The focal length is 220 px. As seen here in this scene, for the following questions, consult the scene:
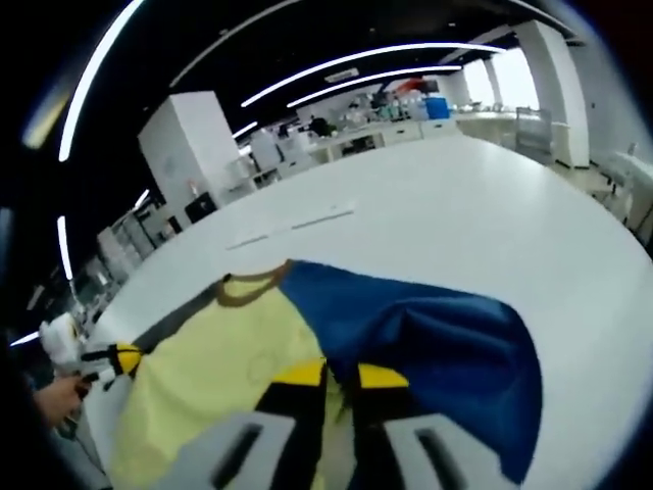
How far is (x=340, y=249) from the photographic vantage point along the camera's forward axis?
27.3 centimetres

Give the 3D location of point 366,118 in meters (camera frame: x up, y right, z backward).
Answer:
(3.869, 0.816, -4.696)

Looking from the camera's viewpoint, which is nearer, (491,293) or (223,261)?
(491,293)

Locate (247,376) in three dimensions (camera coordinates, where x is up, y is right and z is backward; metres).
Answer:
(-0.095, -0.076, -0.154)

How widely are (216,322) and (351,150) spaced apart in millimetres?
4965

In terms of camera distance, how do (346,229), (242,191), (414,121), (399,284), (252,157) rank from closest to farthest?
(399,284) → (346,229) → (414,121) → (252,157) → (242,191)

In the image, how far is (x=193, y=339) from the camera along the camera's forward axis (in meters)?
0.226

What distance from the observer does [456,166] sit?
38.0 centimetres

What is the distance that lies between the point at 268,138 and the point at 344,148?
2882 mm

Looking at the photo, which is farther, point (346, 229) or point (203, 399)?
point (346, 229)

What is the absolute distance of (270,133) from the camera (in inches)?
79.99

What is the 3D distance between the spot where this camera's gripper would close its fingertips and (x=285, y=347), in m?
0.066

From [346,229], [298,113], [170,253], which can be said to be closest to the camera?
[346,229]

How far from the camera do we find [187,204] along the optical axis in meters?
2.424

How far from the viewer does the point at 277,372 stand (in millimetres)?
146

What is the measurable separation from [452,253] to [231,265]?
0.355 metres

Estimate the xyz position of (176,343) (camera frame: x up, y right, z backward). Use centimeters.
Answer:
(-11.2, -22.9, -22.9)

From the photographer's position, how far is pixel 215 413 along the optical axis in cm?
13.0

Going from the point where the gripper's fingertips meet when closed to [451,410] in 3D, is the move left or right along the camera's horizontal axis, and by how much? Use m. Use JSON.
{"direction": "right", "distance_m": 0.053}

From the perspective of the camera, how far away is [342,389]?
0.391 feet

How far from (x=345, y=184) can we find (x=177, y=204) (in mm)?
3122

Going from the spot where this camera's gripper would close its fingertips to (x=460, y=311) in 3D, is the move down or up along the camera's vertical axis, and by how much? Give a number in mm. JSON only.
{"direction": "up", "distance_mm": 23}

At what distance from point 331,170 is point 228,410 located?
74.6 cm

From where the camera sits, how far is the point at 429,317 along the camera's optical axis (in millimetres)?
132

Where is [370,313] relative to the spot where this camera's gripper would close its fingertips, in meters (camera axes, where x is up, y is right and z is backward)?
(0.017, 0.016, -0.036)

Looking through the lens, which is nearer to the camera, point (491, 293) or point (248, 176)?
point (491, 293)

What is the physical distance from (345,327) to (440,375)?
0.261 feet
